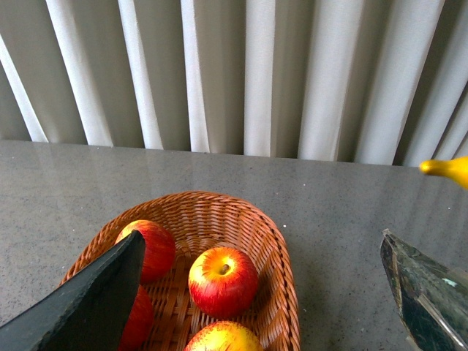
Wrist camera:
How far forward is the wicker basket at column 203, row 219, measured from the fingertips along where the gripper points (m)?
0.269 metres
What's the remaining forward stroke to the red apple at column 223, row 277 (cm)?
12.4 centimetres
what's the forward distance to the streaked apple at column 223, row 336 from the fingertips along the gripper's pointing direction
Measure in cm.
5.9 centimetres
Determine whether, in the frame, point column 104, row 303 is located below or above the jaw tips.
below
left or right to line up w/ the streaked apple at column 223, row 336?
left
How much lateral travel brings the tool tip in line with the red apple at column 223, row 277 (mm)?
19 millimetres to the left
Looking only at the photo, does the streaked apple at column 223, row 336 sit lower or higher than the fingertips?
lower
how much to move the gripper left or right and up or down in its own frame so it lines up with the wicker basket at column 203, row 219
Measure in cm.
5.3 centimetres to the left, then 19.9 centimetres down
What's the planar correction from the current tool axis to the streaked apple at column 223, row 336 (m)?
0.017 metres to the left, then 0.151 metres down
